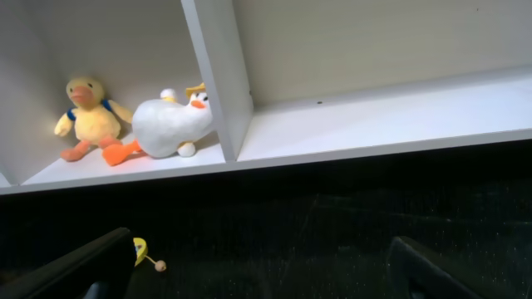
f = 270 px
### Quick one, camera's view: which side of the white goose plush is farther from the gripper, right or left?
left

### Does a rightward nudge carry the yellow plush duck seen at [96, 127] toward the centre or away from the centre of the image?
toward the centre

